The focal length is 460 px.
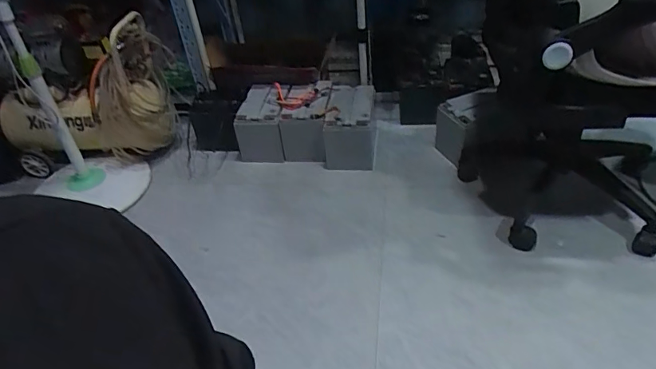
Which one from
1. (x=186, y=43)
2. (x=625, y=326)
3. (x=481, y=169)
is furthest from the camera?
(x=186, y=43)

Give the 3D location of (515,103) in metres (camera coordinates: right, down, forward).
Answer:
(0.405, -0.175, 0.994)

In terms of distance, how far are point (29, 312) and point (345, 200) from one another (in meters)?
1.18

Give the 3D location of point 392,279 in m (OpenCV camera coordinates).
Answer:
(0.151, 0.224, 1.082)

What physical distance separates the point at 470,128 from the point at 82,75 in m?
1.22

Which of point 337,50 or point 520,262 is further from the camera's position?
point 337,50

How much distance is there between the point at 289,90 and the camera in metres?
1.62

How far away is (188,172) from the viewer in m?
1.58

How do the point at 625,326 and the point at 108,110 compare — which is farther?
the point at 108,110

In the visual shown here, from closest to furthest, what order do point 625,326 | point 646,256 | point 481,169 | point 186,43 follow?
point 625,326, point 646,256, point 481,169, point 186,43

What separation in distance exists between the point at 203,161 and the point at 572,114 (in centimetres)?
112.0

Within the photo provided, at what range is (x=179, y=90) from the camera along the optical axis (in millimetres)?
1800

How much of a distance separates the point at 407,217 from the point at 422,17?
0.69 m

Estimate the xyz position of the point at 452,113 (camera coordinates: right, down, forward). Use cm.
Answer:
(38.1, -21.9, 141.4)

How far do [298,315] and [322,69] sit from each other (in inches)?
33.63

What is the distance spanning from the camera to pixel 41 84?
129.8 cm

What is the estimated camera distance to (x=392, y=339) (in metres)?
0.94

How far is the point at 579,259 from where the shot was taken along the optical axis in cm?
112.5

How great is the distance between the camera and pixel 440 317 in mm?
1074

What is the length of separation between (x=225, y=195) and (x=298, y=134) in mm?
312

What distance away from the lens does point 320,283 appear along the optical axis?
1.17m

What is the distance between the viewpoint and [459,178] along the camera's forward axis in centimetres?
138.3
